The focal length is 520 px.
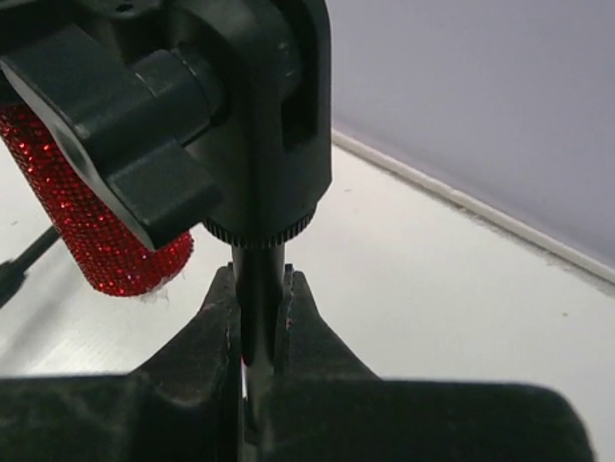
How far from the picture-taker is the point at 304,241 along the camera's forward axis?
0.442 meters

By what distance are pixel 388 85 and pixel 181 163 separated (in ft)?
1.277

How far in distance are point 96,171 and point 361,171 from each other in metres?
0.421

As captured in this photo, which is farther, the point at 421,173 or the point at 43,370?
the point at 421,173

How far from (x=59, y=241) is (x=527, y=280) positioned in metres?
0.390

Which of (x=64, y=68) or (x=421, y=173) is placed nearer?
(x=64, y=68)

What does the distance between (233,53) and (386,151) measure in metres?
0.428

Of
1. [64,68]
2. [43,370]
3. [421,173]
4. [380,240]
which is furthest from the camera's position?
[421,173]

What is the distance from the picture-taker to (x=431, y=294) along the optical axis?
41.8 cm

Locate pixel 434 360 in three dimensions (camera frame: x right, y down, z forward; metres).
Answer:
(0.093, 0.094, 0.389)

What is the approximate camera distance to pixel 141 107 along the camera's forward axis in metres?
0.078

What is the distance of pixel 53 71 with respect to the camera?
3.17 inches

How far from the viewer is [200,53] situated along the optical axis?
0.272 ft

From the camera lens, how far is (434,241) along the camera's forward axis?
1.458ft

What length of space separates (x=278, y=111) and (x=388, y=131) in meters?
0.409

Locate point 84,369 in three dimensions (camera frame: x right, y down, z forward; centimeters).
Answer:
(-16.4, 10.2, 38.0)

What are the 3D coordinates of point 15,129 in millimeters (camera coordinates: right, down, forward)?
(-80, -28, 138)

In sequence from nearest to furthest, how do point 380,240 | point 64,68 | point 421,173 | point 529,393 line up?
point 529,393, point 64,68, point 380,240, point 421,173

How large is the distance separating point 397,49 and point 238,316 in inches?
13.88

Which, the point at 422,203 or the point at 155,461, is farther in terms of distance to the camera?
the point at 422,203

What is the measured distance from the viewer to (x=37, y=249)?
1.277ft

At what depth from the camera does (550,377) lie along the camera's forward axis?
383 mm

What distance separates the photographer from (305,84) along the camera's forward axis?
0.296 feet
